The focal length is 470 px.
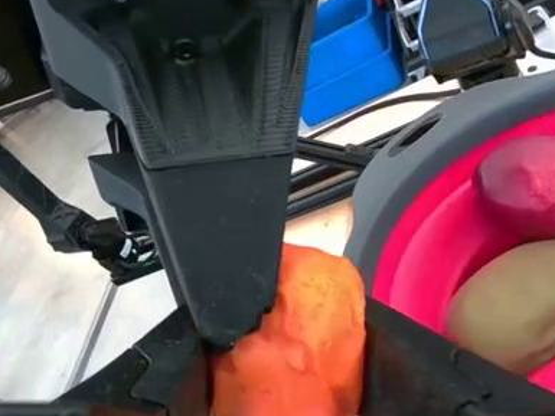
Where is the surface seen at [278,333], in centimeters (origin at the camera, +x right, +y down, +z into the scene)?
(0.0, 2.2, 8.3)

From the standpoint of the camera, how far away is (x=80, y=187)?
3824mm

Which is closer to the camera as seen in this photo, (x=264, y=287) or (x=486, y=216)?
(x=264, y=287)

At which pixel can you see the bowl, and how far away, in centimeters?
(444, 169), 23.8 centimeters

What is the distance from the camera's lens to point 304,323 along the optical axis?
3.29 inches

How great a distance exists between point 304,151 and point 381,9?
1733 millimetres

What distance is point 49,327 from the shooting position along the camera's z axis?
271.1 cm

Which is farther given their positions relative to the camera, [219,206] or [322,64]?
[322,64]

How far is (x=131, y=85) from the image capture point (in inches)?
3.12

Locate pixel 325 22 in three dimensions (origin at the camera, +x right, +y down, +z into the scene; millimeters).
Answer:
(218, -886, 2292)

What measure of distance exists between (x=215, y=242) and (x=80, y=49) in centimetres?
4.3

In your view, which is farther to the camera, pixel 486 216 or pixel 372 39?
pixel 372 39

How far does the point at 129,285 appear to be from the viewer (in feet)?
8.166

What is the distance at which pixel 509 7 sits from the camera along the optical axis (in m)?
0.443

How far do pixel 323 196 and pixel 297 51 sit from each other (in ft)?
1.767

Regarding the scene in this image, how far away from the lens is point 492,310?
0.646ft

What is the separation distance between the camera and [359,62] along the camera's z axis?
2055mm

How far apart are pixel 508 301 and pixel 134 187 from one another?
0.155m
